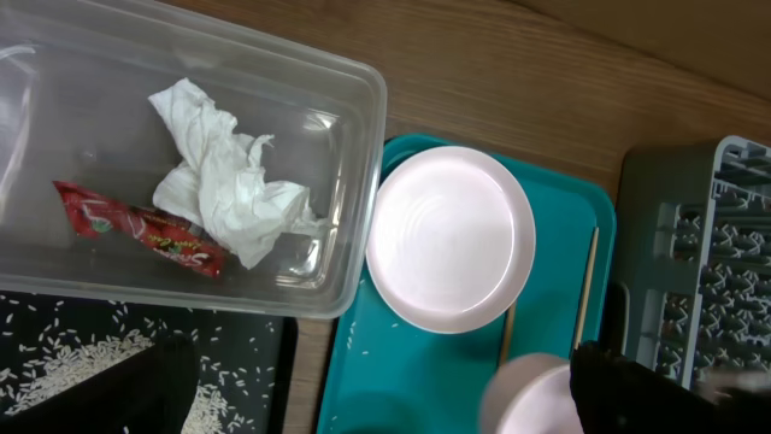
By how much, and which way, is the red wrapper @ (98, 215) off to the side of the gripper?
(1) right 224 millimeters
(2) left 224 millimeters
2
By how much, and which way, is the tissue @ (215, 192) off to the side of the gripper?
(1) right 133 millimeters
(2) left 133 millimeters
2
By how much, and which way, is the white plate @ (451, 247) off to the side of the gripper?
(1) right 66 millimeters
(2) left 66 millimeters
1
Along the gripper's axis, how far is the red wrapper @ (98, 215) ahead of the jaws?
(1) 400 millimeters
(2) 199 millimeters
(3) 141 millimeters
(4) 283 millimeters
2
would 100 millimeters of forward travel leave the gripper short of the tissue @ (215, 192)
(1) No
(2) Yes
2
